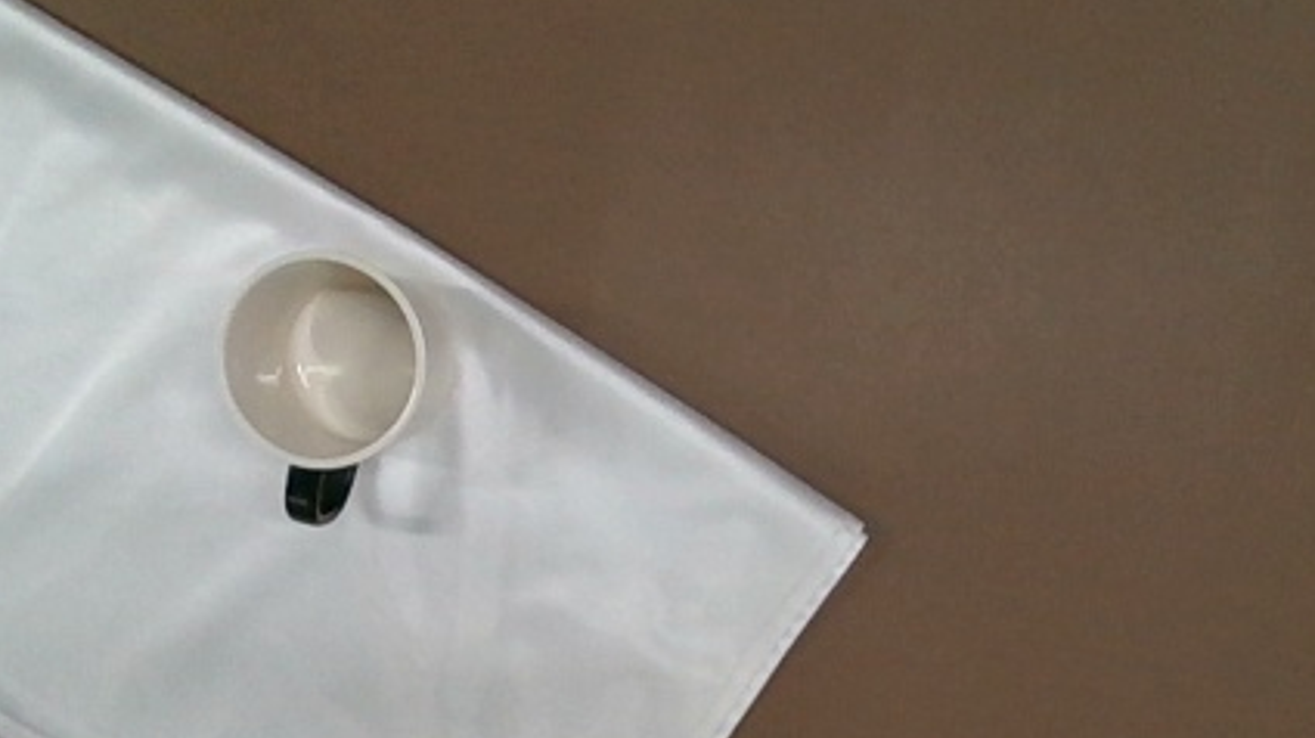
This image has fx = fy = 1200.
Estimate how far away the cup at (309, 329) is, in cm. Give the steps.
Physical size: about 10.5 cm
Endpoints: (276, 262), (372, 454)
Size in pixels = sqrt((372 - 276)^2 + (454 - 262)^2) = 215 px
Distance from the camera = focal length * physical size / size in pixels = 1200 * 10.5 / 215 = 58.6 cm
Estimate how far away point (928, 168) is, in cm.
59.4
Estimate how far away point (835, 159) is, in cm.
59.5
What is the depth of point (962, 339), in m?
0.604
